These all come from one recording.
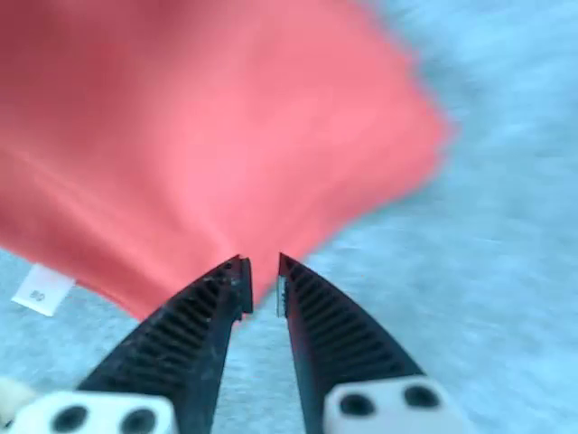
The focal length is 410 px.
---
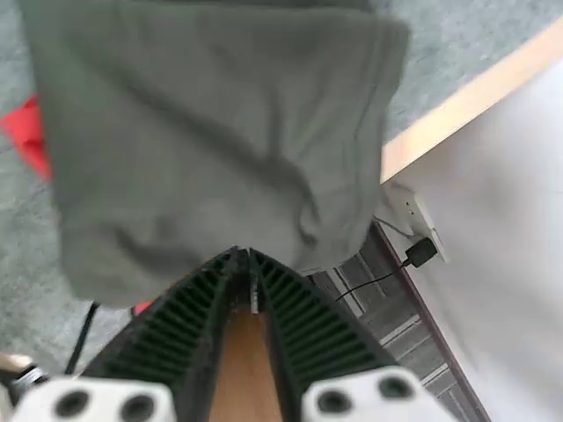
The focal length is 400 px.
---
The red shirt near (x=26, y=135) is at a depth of 0.204 meters.
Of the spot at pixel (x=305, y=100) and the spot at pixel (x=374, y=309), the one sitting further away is the spot at pixel (x=374, y=309).
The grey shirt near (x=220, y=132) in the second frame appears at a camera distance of 0.225 meters.
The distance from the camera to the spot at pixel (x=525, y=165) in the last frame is 0.419 meters.
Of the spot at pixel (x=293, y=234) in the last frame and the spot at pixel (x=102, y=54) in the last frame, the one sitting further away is the spot at pixel (x=293, y=234) in the last frame.
